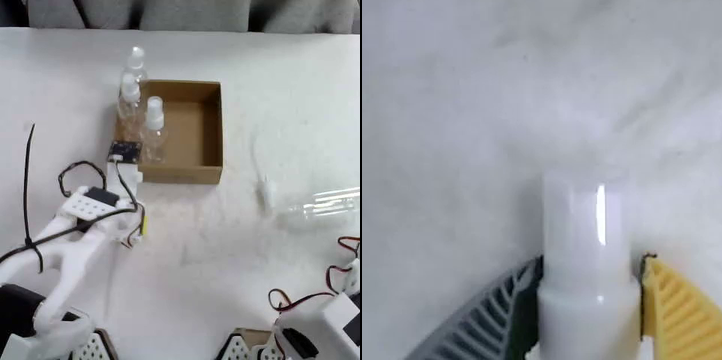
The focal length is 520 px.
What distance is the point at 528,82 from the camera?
121mm

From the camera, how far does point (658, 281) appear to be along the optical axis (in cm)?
11.4

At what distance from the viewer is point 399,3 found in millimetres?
119

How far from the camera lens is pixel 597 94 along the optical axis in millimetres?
120

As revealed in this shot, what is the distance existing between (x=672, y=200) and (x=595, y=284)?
0.030m

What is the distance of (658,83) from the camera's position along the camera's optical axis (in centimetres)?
11.8

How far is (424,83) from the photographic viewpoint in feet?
0.402

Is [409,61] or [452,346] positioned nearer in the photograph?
[452,346]

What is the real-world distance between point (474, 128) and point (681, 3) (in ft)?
0.180

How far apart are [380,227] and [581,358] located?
5.7 cm

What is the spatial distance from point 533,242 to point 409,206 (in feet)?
0.101

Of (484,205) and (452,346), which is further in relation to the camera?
(484,205)

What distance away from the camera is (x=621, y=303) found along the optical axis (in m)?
0.112

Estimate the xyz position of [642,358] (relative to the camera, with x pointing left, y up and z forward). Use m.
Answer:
(-0.027, -0.047, 0.134)

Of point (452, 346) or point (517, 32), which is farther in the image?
point (517, 32)

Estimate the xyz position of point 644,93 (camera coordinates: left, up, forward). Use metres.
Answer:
(-0.024, 0.020, 0.119)

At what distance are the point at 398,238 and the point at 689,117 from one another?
0.249ft

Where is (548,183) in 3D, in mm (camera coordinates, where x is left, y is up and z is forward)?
(-1, -1, 119)

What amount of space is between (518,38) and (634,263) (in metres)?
0.061

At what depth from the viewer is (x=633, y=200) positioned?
0.125 m

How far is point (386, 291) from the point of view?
0.133 metres
